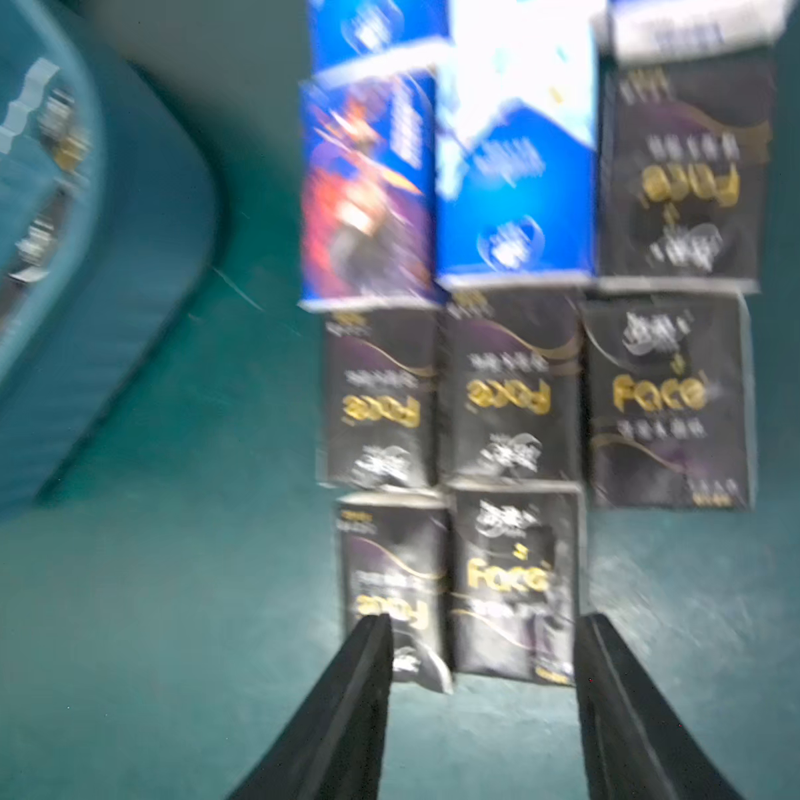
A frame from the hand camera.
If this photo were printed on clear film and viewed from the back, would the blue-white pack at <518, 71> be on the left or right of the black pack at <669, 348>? right
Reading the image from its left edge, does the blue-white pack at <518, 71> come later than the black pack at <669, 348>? no
